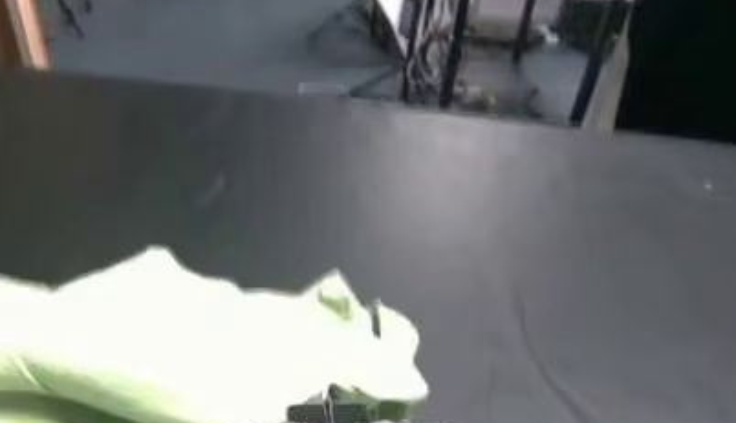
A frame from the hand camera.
range offset the surface at (414, 143) behind the surface at (480, 257) (m) ... 0.125
range to the surface at (427, 85) (m) ... 2.595
true distance the surface at (539, 154) to the surface at (231, 200) (m) ... 0.259
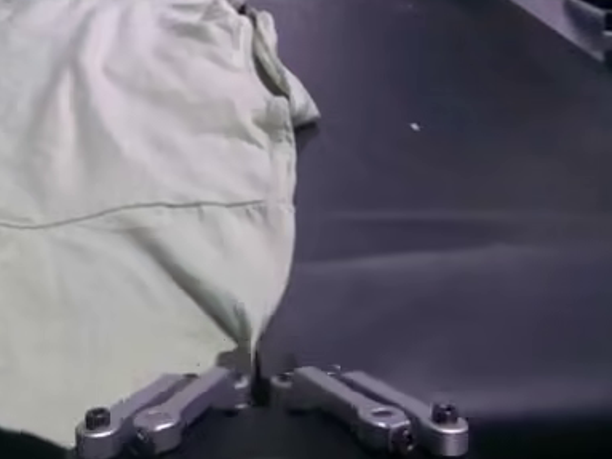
range to the surface at (50, 445) (m) ... 0.187
true distance the surface at (349, 79) to the surface at (593, 149) (m) ... 0.178
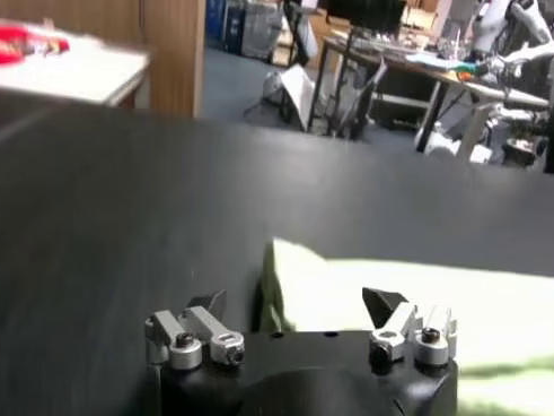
range to the surface at (258, 88) (m) ... 4.364
true distance the surface at (104, 152) to the surface at (186, 247) (m) ... 0.188
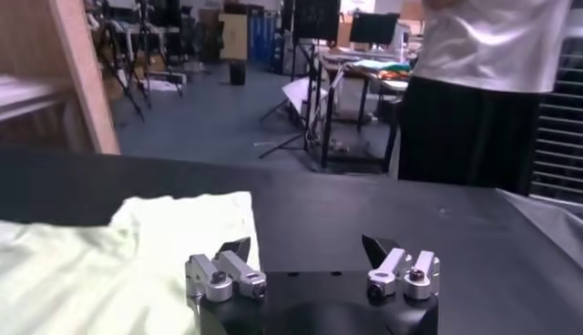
range to the surface at (224, 76) (m) ... 5.563
true distance the surface at (495, 240) to the surface at (139, 137) (m) ... 2.908
